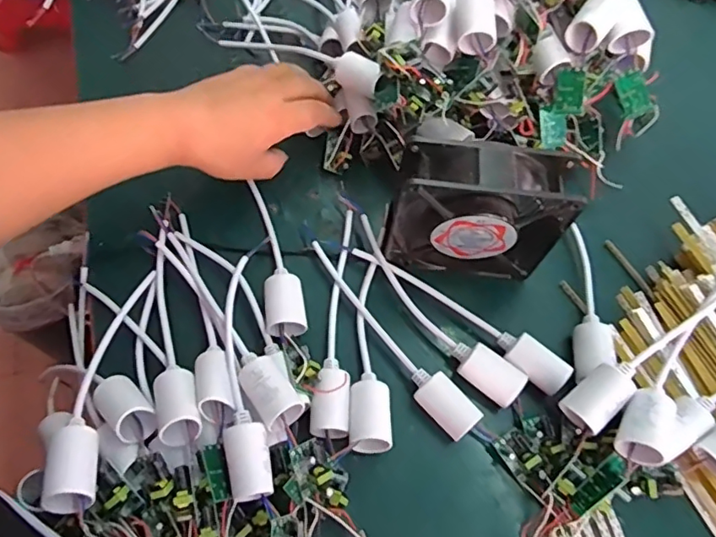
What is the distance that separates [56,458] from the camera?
0.312 m

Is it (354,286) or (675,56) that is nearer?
(354,286)

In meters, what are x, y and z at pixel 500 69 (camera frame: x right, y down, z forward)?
(0.124, -0.174, 0.487)

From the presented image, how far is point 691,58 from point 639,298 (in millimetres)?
328

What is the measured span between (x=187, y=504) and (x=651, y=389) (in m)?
0.314

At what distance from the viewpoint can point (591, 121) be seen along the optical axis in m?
0.498

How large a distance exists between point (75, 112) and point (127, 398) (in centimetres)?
20.1

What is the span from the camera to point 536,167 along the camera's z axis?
38.0 cm

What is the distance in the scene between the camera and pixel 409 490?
1.282ft

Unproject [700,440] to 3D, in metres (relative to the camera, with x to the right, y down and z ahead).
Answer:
(0.232, 0.117, 0.384)

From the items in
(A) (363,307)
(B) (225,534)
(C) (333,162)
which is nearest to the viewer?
(B) (225,534)

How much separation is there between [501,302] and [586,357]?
8.3cm

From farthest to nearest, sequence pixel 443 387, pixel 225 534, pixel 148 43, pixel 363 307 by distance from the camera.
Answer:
pixel 148 43
pixel 363 307
pixel 443 387
pixel 225 534

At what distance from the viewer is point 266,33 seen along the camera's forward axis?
1.806ft

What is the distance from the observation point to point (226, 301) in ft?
1.324

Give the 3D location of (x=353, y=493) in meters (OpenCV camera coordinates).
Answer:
(-0.004, 0.158, 0.386)

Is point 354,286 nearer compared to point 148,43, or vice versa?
point 354,286

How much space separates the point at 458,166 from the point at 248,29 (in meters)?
0.315

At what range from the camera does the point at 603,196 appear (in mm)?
511

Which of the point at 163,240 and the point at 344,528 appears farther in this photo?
the point at 163,240

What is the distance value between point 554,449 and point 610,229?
0.690ft

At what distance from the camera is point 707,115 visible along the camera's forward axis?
577 millimetres

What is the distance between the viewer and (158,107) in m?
0.389
